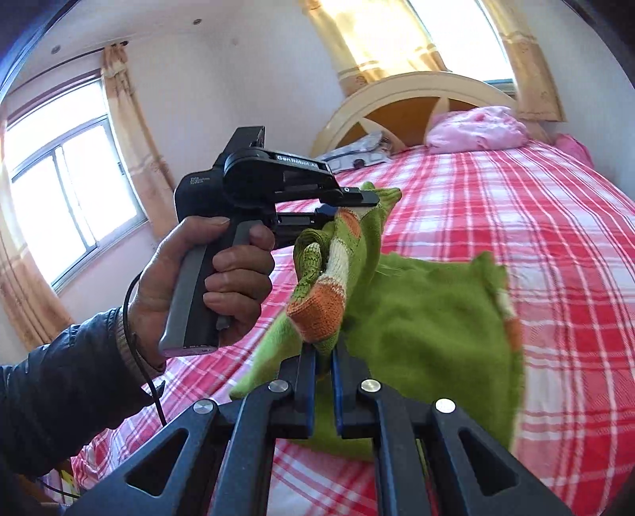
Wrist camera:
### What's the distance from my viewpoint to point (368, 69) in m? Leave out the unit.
1.21

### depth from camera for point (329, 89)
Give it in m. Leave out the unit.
1.46

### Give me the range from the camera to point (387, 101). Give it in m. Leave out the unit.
1.29

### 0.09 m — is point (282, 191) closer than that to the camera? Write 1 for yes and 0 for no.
0

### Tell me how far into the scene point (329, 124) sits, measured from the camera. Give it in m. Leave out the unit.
1.60

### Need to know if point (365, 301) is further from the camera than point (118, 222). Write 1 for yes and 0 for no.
0

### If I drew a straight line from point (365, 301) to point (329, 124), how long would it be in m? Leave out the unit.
1.74

